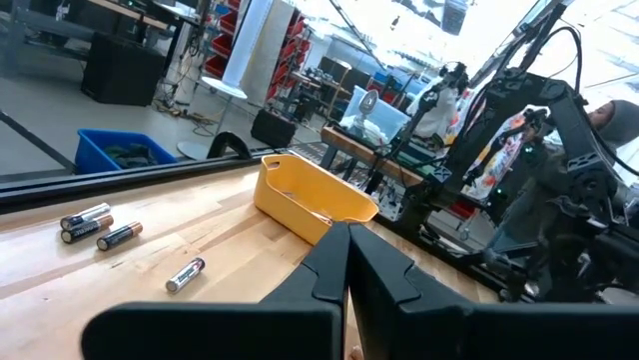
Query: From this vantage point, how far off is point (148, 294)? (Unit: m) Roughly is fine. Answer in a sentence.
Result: Looking through the camera, point (148, 294) is about 0.3 meters away.
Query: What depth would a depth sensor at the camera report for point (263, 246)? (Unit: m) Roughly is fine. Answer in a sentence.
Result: From the lens, point (263, 246) is about 0.4 meters away.
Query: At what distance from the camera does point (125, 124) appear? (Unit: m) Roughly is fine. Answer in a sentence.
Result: The camera sees point (125, 124) at a depth of 2.8 meters.
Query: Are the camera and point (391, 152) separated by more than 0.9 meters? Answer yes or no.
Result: Yes
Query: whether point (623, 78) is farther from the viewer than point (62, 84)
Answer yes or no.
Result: Yes
